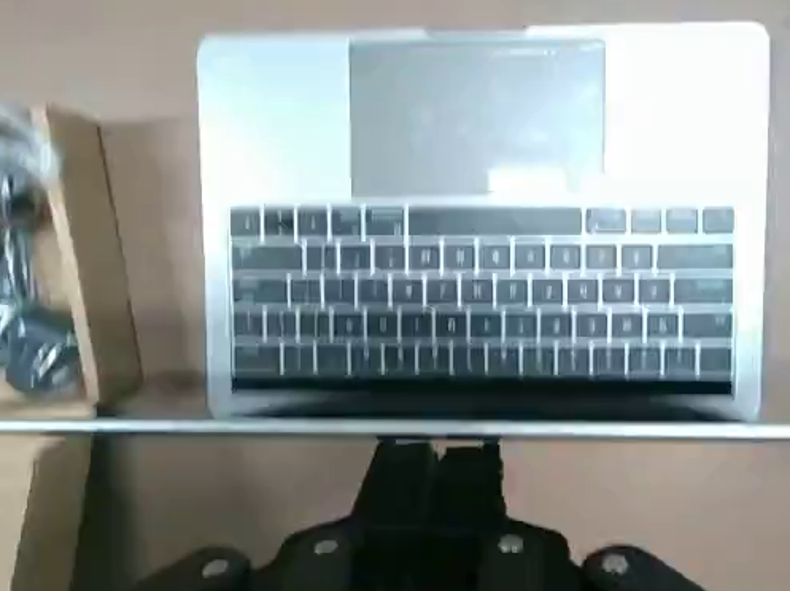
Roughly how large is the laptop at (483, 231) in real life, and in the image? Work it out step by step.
Real size ≈ 30.5 cm
Opposite edges: (204, 236), (764, 226)
Size in pixels = √((764 − 204)² + (236 − 226)²) = 560 px
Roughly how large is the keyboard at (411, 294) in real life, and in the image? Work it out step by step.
Real size ≈ 27.5 cm
Opposite edges: (231, 296), (733, 292)
Size in pixels = √((733 − 231)² + (296 − 292)²) = 502 px
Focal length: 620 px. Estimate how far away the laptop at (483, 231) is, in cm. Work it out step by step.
Distance = focal length × real size / size in pixels = 620 × 30.5 / 560 = 33.8 cm
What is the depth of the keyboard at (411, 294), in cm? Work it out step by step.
Distance = focal length × real size / size in pixels = 620 × 27.5 / 502 = 34.0 cm
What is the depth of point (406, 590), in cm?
11.4
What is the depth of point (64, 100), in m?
0.35
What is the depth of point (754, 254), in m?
0.33
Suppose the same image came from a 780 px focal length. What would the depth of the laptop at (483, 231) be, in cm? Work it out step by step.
Distance = focal length × real size / size in pixels = 780 × 30.5 / 560 = 42.5 cm
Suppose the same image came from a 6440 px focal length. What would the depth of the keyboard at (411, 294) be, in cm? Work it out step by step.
Distance = focal length × real size / size in pixels = 6440 × 27.5 / 502 = 352.8 cm
